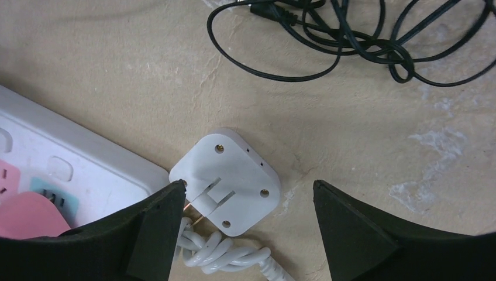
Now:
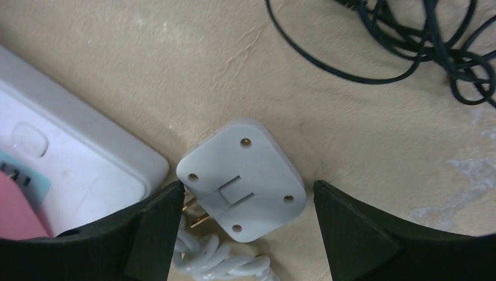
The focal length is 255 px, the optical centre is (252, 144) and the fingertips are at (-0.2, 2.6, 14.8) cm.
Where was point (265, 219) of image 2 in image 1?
[248, 214]
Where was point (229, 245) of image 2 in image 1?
[231, 239]
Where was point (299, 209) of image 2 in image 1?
[275, 201]
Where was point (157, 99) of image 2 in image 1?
[152, 124]
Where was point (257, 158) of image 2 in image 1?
[231, 160]
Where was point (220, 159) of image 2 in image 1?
[201, 165]
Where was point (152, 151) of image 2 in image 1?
[155, 165]
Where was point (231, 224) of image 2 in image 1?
[221, 221]
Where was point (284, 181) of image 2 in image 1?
[258, 177]
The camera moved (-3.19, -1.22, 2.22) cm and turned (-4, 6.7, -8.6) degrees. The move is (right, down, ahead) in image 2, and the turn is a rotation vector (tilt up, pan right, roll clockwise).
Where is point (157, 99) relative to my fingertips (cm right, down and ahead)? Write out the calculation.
Same point in image 1: (152, 124)
Lens distortion: small
Without the rotation = (152, 124) rotated by (4, -6.7, 8.6) degrees = (120, 86)
Parallax in x = 120 − 157 = -37 px
Pixels from centre = 120 − 252 = -132 px
Depth = (focal length × move right − pixels from centre × move ahead) ÷ parallax = (255 × (-3.19) − (-132) × 2.22) ÷ (-37) = (-813.45 − (-293.04)) ÷ (-37) = -520.41 ÷ (-37) = 14.1 cm
Right of the camera = (x − centre x) × depth ÷ focal length = (157 − 252) × 14.1 ÷ 255 = -5.3 cm
Down from the camera = (y − centre y) × depth ÷ focal length = (99 − 144) × 14.1 ÷ 255 = -2.5 cm
Offset = (right, down, depth) − fingertips = (-5.3, -2.5, 14.1) − (-0.2, 2.6, 14.8) = (-5.1, -5.1, -0.7) cm
Between the fingers? no
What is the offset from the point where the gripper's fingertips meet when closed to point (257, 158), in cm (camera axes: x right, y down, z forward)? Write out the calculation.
Same point in image 1: (231, 160)
Lens distortion: small
Without the rotation = (231, 160) rotated by (4, -6.7, 8.6) degrees = (200, 137)
Parallax in x = 200 − 257 = -57 px
Pixels from centre = 200 − 252 = -52 px
Depth = (focal length × move right − pixels from centre × move ahead) ÷ parallax = (255 × (-3.19) − (-52) × 2.22) ÷ (-57) = (-813.45 − (-115.44)) ÷ (-57) = -698.01 ÷ (-57) = 12.2 cm
Right of the camera = (x − centre x) × depth ÷ focal length = (257 − 252) × 12.2 ÷ 255 = 0.2 cm
Down from the camera = (y − centre y) × depth ÷ focal length = (158 − 144) × 12.2 ÷ 255 = 0.7 cm
Offset = (right, down, depth) − fingertips = (0.2, 0.7, 12.2) − (-0.2, 2.6, 14.8) = (0.4, -1.9, -2.6) cm
Between the fingers? no
